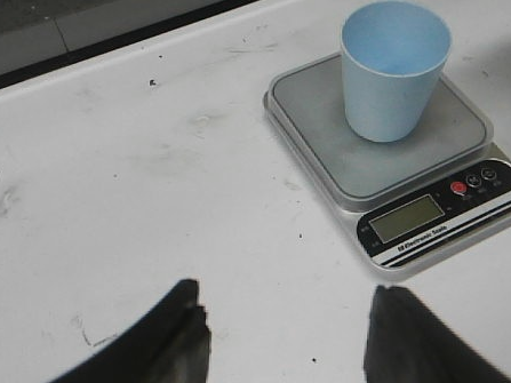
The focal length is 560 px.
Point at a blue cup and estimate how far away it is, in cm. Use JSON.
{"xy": [396, 41], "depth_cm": 41.8}
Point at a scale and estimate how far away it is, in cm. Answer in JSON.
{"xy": [416, 198], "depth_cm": 42.4}
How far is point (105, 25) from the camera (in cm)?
53.7
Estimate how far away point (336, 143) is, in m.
0.436
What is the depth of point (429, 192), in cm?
42.7
